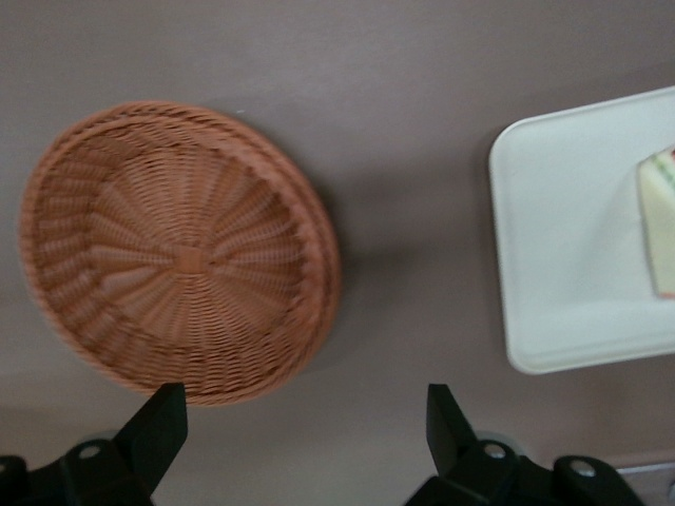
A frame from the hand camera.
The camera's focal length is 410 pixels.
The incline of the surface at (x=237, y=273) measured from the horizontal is 1°.
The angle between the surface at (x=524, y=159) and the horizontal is 0°.
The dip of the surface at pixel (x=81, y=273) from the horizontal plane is 55°.
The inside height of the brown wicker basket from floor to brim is 5 centimeters.
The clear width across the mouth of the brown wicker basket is 27 centimeters.
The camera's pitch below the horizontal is 71°.
